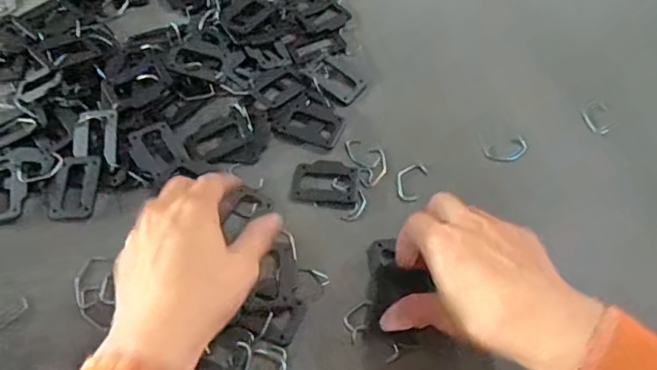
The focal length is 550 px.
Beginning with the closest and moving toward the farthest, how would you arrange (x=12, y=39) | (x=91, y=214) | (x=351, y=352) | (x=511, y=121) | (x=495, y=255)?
(x=495, y=255), (x=351, y=352), (x=91, y=214), (x=511, y=121), (x=12, y=39)

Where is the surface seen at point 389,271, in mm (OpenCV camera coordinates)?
(43, 61, 383)

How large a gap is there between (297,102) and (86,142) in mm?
175

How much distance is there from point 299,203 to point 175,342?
0.609 ft

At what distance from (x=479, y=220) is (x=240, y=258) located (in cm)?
14.1

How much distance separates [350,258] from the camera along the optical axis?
1.284 feet

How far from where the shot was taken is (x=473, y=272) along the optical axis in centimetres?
29.8

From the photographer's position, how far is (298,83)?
0.49 metres

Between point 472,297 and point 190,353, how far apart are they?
14.6 cm

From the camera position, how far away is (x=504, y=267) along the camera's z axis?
0.965 ft

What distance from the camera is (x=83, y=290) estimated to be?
38.3cm

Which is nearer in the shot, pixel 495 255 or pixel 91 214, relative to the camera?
pixel 495 255

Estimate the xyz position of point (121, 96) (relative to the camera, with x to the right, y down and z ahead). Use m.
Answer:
(-0.174, -0.074, 0.460)

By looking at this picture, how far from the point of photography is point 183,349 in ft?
0.83

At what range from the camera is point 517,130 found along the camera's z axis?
1.522 feet

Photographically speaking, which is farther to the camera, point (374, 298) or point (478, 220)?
point (374, 298)

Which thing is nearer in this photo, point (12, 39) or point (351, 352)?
point (351, 352)

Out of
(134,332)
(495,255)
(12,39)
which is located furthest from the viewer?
(12,39)

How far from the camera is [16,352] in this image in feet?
1.19

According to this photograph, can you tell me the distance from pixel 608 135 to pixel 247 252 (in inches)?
12.87

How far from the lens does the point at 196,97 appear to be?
0.48 metres

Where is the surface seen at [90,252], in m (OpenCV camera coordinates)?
(-0.173, 0.049, 0.399)

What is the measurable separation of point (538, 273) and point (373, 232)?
0.439ft
